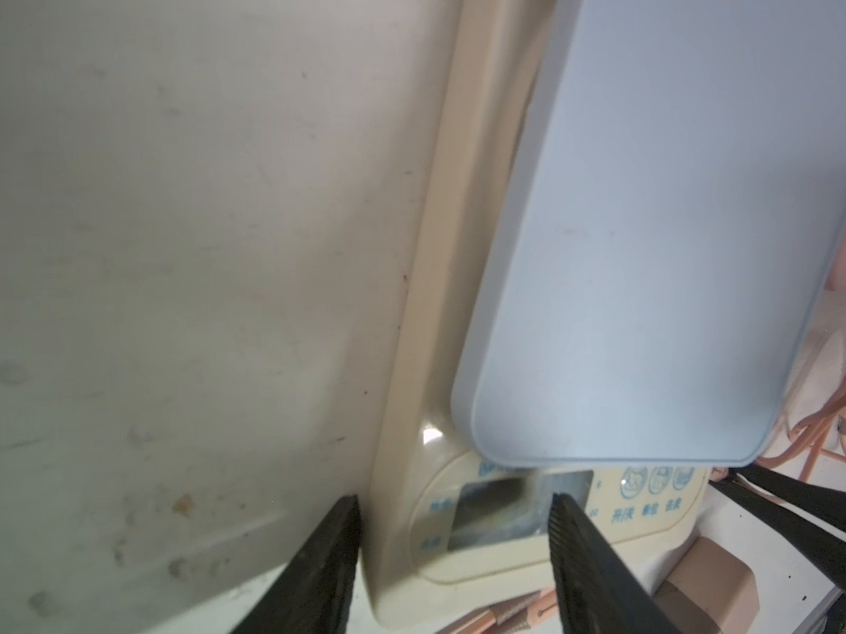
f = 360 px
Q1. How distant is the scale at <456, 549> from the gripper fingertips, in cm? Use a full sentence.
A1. The scale at <456, 549> lies roughly 0.8cm from the fingertips.

